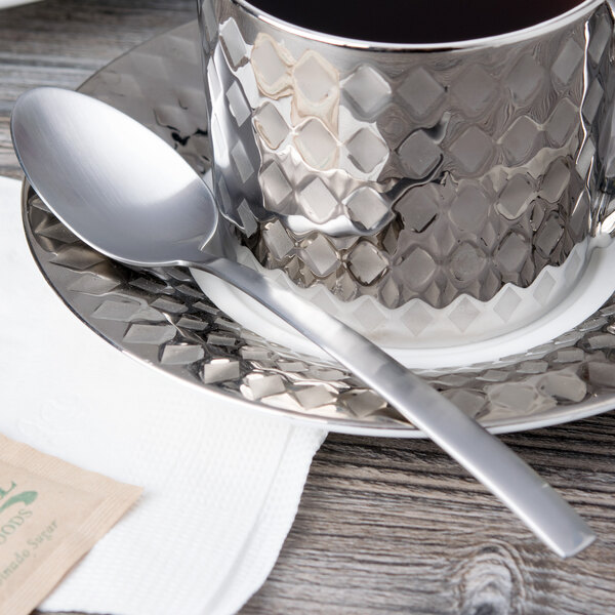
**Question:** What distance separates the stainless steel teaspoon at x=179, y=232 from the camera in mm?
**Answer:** 306 millimeters.

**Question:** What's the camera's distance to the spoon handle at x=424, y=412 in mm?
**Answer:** 248 millimeters.

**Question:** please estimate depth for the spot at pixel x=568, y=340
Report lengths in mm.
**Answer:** 284 millimeters.

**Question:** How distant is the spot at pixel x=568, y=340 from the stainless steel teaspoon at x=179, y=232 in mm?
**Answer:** 84 millimeters.

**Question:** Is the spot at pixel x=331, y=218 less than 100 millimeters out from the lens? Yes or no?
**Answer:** No.

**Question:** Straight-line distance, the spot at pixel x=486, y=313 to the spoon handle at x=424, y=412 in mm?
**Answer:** 48 millimeters.

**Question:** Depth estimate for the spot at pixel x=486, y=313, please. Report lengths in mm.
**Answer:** 290 millimeters.

